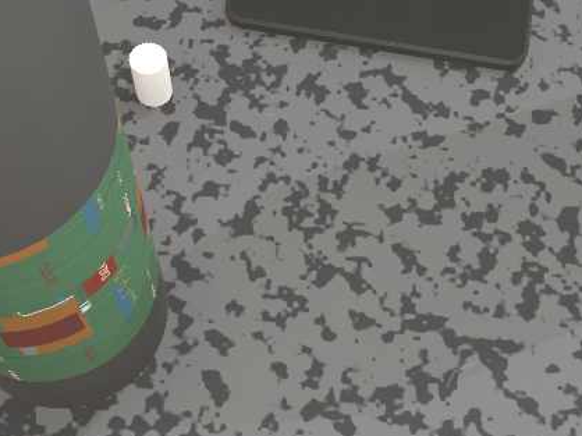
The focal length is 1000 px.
Need depth of the surface at x=366, y=6 from the camera. [m] Number only.
0.506
Depth of the cap @ x=151, y=74 from the viewer? [m] Number only.
0.463
What depth would a depth sensor at the camera report for the surface at x=469, y=42? [m] Number only.
0.497
distance camera the surface at x=59, y=387
[m] Number only.
0.395
checking depth order, the surface at x=10, y=347 or the surface at x=351, y=18 nearer the camera?
surface at x=10, y=347
Work out how far the surface at x=162, y=241 is from the camera's viewpoint. [m] Number only.
0.456
Find the distance between the surface at x=511, y=24 and the camera. [m] Number only.
0.502
